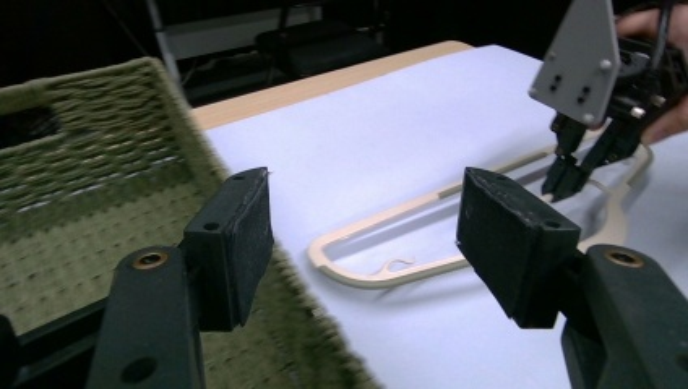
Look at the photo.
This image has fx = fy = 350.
**Question:** Need depth of the spot at pixel (628, 268) from the camera.
**Answer:** From the look of it, the spot at pixel (628, 268) is 7 centimeters from the camera.

**Question:** For the spot at pixel (372, 81) and the spot at pixel (628, 200), which is farther from the camera?
**Answer:** Of the spot at pixel (372, 81) and the spot at pixel (628, 200), the camera is farther from the spot at pixel (372, 81).

**Question:** I want the one farther from the camera, the spot at pixel (325, 286) or the spot at pixel (278, 98).
**Answer:** Seen from the camera, of the spot at pixel (325, 286) and the spot at pixel (278, 98) the further one is the spot at pixel (278, 98).

**Question:** Depth estimate for the spot at pixel (52, 195), please.
**Answer:** Measured from the camera, the spot at pixel (52, 195) is 33 centimeters away.

**Question:** Distance of the spot at pixel (417, 256) from the lens?
**Answer:** Looking through the camera, the spot at pixel (417, 256) is about 31 centimeters away.

**Question:** Find the distance between the spot at pixel (52, 195) and the spot at pixel (372, 81).
**Answer:** Measured point to point, the spot at pixel (52, 195) and the spot at pixel (372, 81) are 43 centimeters apart.

